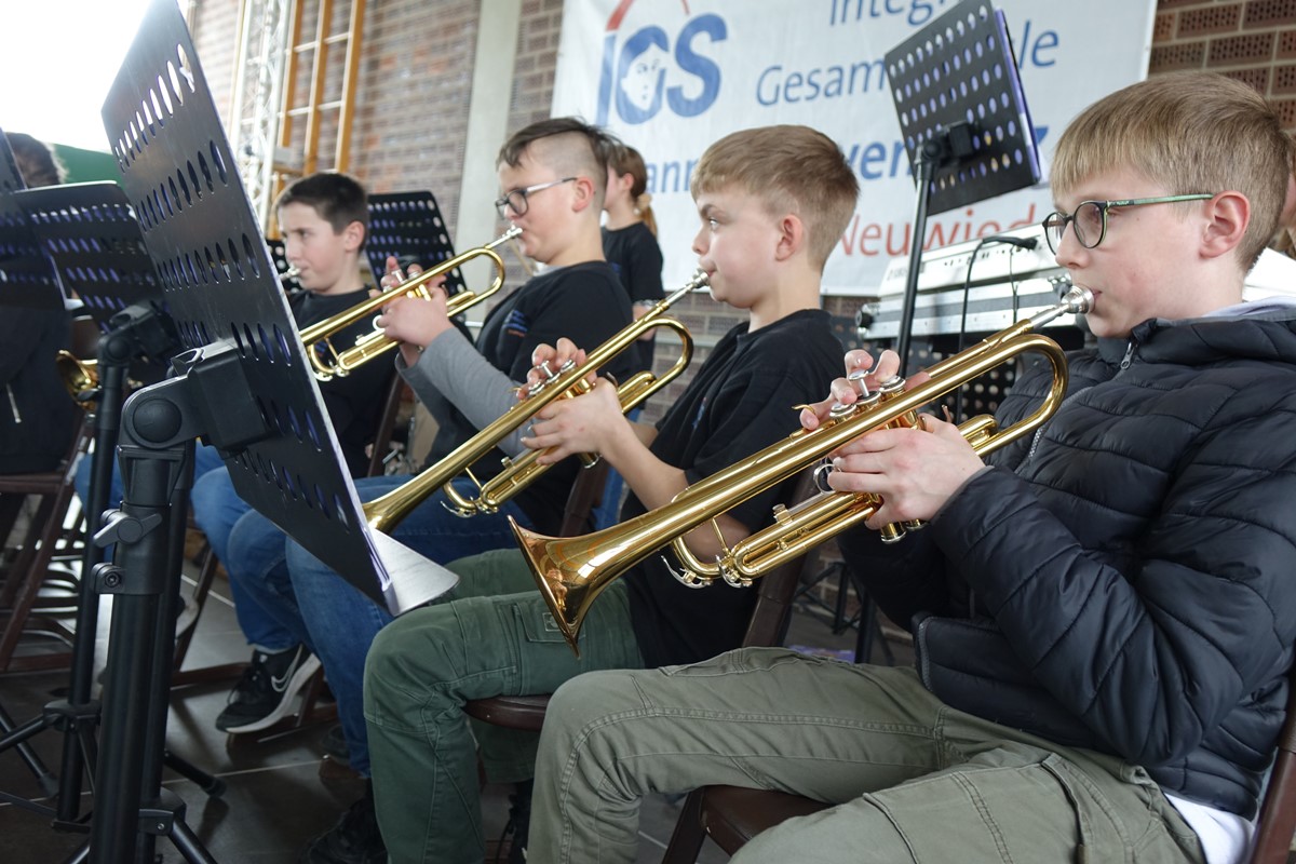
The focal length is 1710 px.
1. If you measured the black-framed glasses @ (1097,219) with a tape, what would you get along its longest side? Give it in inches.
My estimate is 5.8 inches.
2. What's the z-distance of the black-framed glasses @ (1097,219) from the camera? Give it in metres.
1.456 metres.
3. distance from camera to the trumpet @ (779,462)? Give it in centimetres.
Depth: 144.5 centimetres.
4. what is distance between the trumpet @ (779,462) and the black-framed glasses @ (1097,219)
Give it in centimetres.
Somewhere around 34.2 centimetres.
